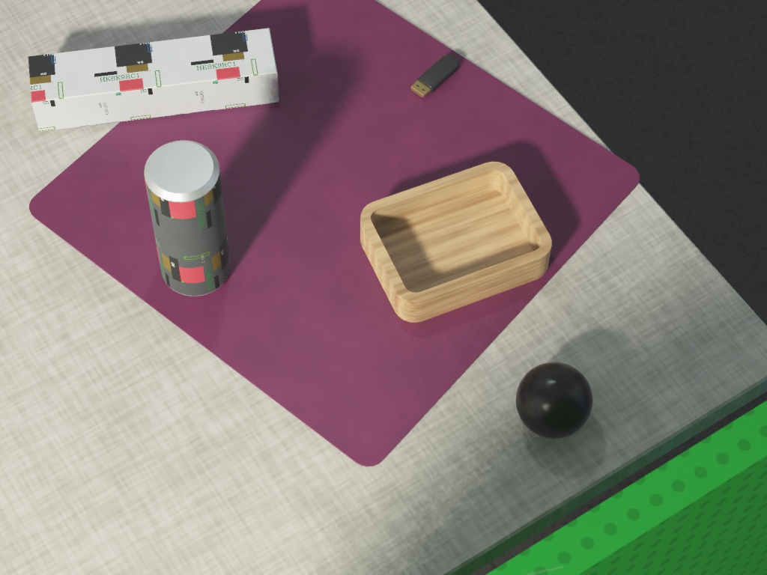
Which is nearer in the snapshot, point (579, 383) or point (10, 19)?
point (579, 383)

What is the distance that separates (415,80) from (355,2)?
9.8cm

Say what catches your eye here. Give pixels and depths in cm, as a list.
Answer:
- can (188,217): 120.6 cm
- plug (436,75): 140.5 cm

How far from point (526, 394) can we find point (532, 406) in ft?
0.033

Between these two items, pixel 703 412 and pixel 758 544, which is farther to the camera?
pixel 703 412

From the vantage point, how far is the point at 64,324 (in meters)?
1.287

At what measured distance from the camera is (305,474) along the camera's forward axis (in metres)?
1.225

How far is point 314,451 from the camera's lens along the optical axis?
48.59 inches

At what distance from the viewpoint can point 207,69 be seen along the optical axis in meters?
1.366

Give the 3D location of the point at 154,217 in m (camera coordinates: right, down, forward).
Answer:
(-0.164, -0.050, 1.225)

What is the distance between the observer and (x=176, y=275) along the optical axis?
4.184ft

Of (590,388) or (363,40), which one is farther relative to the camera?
(363,40)

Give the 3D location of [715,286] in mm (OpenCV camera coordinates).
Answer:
(255, -1, 1314)

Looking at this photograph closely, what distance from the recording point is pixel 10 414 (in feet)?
4.089

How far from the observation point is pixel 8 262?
4.315ft

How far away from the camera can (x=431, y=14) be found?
1453 millimetres

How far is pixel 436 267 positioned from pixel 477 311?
1.91 inches

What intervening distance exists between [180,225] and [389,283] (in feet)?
0.551
